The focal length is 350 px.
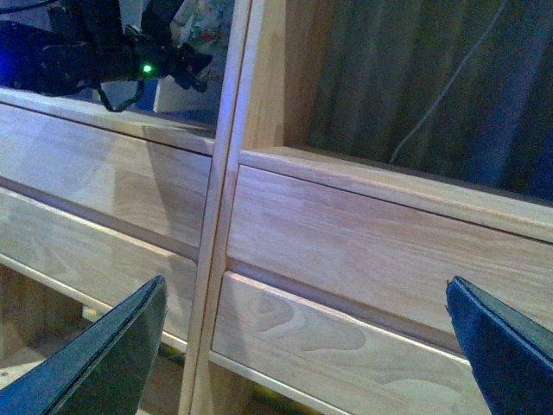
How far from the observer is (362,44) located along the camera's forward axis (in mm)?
777

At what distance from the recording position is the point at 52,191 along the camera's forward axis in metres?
0.593

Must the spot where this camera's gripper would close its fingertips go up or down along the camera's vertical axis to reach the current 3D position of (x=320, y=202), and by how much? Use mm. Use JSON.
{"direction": "up", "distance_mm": 33}

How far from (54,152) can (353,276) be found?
52.1 centimetres

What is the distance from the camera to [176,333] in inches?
21.70

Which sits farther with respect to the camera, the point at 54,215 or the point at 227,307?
the point at 54,215

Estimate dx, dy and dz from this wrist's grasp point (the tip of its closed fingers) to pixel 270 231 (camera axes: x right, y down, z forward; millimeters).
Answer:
(-16, 3, 353)

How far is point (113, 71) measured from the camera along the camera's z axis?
40.4 centimetres

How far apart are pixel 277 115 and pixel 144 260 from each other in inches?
12.17

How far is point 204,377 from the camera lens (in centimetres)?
56.5

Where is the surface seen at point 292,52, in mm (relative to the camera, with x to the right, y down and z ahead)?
(24, -239, 514)

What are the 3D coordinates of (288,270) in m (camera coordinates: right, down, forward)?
(0.016, 0.078, 0.456)

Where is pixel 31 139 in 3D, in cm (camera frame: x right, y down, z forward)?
(-42.1, -12.4, 58.6)

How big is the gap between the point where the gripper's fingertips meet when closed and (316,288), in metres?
0.363

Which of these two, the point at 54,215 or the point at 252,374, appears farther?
the point at 54,215

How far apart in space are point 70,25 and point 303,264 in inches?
14.60

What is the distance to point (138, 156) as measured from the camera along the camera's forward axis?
0.505 m

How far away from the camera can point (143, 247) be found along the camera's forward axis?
1.770ft

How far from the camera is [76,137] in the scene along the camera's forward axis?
0.545 meters

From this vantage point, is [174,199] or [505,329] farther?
[174,199]

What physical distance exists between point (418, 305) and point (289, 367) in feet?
0.672

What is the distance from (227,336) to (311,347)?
131mm

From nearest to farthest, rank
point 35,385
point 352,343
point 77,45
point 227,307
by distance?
point 35,385 → point 77,45 → point 352,343 → point 227,307

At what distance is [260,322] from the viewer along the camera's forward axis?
489 millimetres

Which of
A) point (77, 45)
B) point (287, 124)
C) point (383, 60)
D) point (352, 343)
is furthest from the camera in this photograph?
point (383, 60)

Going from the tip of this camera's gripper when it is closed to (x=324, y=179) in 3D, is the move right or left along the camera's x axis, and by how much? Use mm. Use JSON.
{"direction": "right", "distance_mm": 50}

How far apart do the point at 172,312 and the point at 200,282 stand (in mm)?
87
